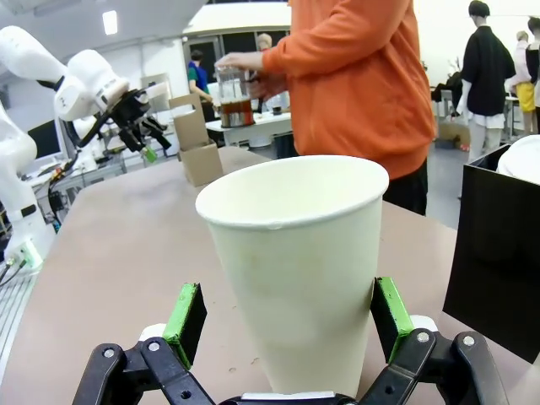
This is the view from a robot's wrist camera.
Query: Please report the distance between the lens and pixel (159, 56).
[A] 318.6 centimetres
[B] 181.4 centimetres
[C] 982.8 centimetres
[D] 559.6 centimetres
Result: D
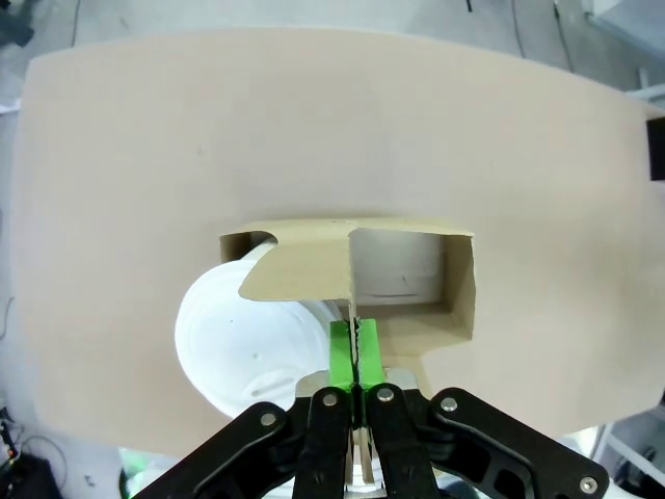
Query: Please report the distance between the lens and pixel (123, 41).
[A] 23.3 centimetres
[B] 7.4 centimetres
[C] 13.2 centimetres
[D] 41.3 centimetres
Result: D
